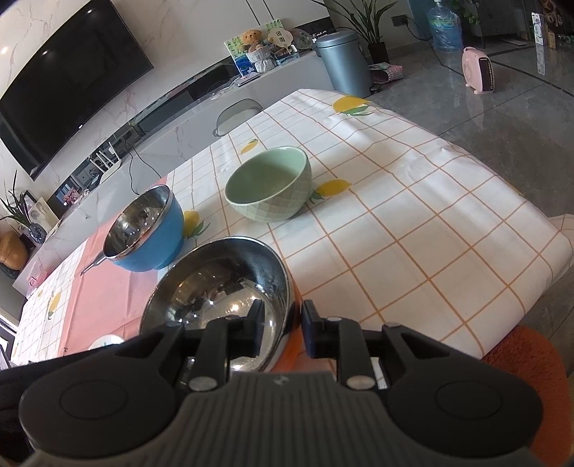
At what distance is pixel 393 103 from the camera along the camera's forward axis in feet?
3.745

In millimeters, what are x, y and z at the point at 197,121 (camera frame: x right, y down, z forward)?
(-479, -676, 1342)

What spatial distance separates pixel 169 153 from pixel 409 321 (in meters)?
1.555

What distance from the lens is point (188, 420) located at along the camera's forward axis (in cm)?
4.2

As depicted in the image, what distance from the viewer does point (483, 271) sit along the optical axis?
0.539 ft

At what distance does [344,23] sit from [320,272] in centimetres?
188.4

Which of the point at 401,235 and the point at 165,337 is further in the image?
the point at 401,235

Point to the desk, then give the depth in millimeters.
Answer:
(412,230), 217 millimeters

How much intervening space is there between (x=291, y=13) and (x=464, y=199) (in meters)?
1.747

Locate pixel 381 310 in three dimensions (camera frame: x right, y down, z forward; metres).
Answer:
(0.073, 0.051, 0.187)

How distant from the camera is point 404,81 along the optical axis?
126.4cm

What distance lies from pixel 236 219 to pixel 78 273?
1.405 feet

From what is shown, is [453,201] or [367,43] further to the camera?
[367,43]

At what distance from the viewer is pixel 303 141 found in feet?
1.286

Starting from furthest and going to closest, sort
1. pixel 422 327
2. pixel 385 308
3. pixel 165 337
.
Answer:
pixel 385 308 → pixel 422 327 → pixel 165 337

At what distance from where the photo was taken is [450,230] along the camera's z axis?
199 millimetres

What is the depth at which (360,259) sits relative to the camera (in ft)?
0.729

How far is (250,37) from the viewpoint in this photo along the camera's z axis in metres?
1.240
